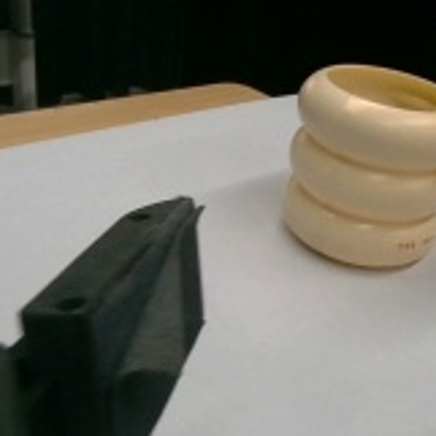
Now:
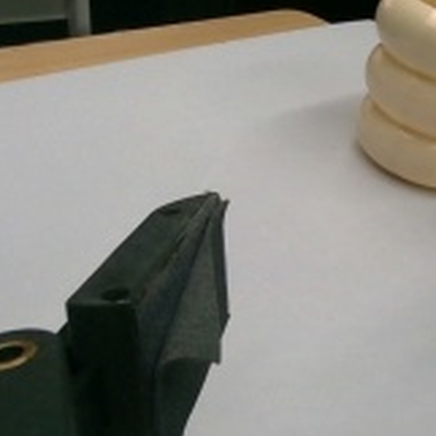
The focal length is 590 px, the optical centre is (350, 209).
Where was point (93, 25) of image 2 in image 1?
[39, 94]
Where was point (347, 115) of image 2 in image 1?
[277, 193]
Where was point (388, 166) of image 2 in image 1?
[314, 244]
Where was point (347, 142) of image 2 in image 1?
[275, 221]
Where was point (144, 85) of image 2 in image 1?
[74, 163]
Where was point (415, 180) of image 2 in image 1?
[340, 257]
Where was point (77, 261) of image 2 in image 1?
out of view
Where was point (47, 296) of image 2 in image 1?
out of view
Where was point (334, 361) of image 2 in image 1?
out of view
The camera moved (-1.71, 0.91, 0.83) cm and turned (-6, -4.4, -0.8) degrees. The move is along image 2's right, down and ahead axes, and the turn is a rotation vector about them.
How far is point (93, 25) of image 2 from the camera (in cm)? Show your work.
Same point in image 1: (39, 94)
Lens distortion: small
Without the rotation = (39, 94) rotated by (6, 4.4, 0.8) degrees = (90, 30)
Parallax in y = 30 - 25 = 5 px, too small to triangulate
Depth by eye ≈ 168.5 cm
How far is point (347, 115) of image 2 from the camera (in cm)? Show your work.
Same point in image 1: (277, 193)
Lens distortion: small
Without the rotation = (277, 193) rotated by (6, 4.4, 0.8) degrees = (323, 130)
Parallax in x = 323 - 347 = -24 px
Pixels from centre = 323 - 350 = -27 px
Depth = (focal length * move right - pixels from centre * move ahead) / parallax = (590 * (-1.71) - (-27) * 0.83) / (-24) = (-1008.9 - (-22.41)) / (-24) = -986.49 / (-24) = 41.1 cm
